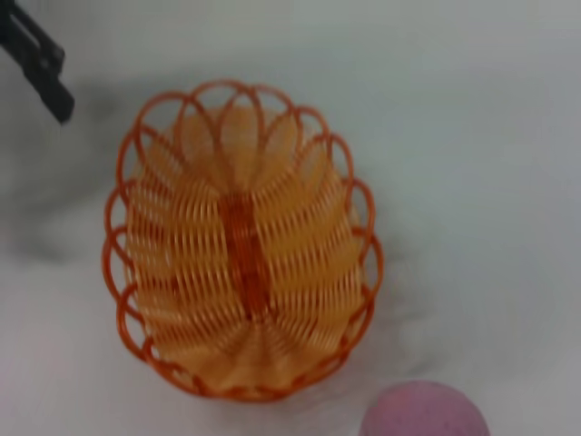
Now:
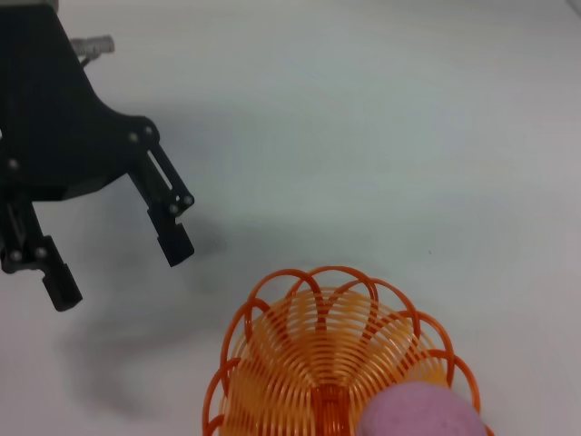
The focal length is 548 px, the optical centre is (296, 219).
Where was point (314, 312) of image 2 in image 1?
[206, 132]
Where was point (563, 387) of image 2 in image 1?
[452, 152]
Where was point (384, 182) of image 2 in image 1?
[270, 13]
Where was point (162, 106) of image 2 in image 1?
out of view
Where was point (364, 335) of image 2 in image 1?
[259, 144]
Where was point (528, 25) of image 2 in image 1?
out of view
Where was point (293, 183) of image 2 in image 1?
[180, 33]
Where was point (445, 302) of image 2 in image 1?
[339, 106]
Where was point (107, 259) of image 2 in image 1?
[7, 137]
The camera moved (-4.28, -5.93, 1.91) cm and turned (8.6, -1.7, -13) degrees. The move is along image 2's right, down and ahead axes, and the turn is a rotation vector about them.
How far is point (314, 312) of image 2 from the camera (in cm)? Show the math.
In image 1: (206, 132)
Lens distortion: small
Corrected for the turn = (206, 132) rotated by (-8.6, 1.7, 13) degrees = (236, 199)
Disparity in y = 199 - 312 = -113 px
Pixels from centre = 199 - 219 = -20 px
Depth = (focal length * move down - pixels from centre * move ahead) / disparity = (548 * (-5.93) - (-20) * 1.91) / (-113) = (-3249.64 - (-38.2)) / (-113) = -3211.44 / (-113) = 28.4 cm
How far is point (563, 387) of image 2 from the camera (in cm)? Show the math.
In image 1: (452, 152)
Lens distortion: small
Corrected for the turn = (452, 152) rotated by (-8.6, 1.7, 13) degrees = (471, 273)
Disparity in y = 273 - 387 = -114 px
Pixels from centre = 273 - 219 = 54 px
Depth = (focal length * move down - pixels from centre * move ahead) / disparity = (548 * (-5.93) - 54 * 1.91) / (-114) = (-3249.64 - 103.14) / (-114) = -3352.78 / (-114) = 29.4 cm
